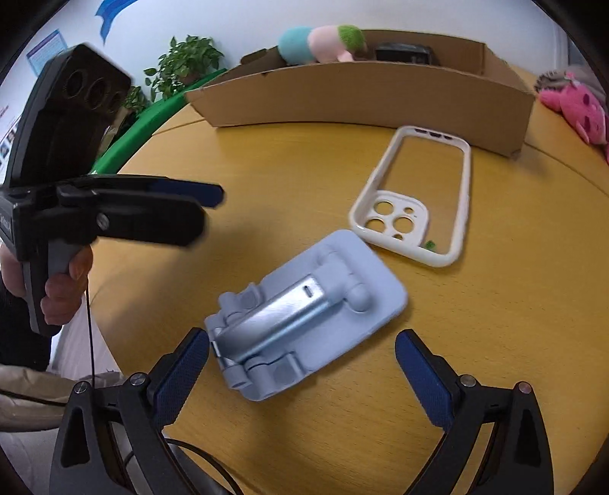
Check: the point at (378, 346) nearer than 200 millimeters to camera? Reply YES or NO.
YES.

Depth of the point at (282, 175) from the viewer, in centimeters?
20.5 centimeters.

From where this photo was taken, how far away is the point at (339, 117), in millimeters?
217 millimeters.

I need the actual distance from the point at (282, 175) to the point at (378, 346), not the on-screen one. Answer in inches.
6.5 inches.

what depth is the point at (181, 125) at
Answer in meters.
0.438 meters.

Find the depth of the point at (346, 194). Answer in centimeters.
17.1 centimeters.

